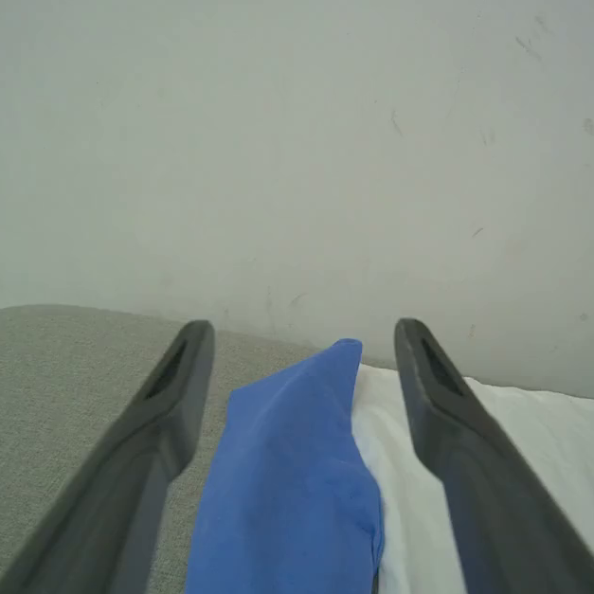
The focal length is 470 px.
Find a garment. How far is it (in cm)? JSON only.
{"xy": [288, 527], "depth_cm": 24.8}
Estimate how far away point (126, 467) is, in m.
0.066
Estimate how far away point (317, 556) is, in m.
0.233
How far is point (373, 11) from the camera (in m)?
0.475
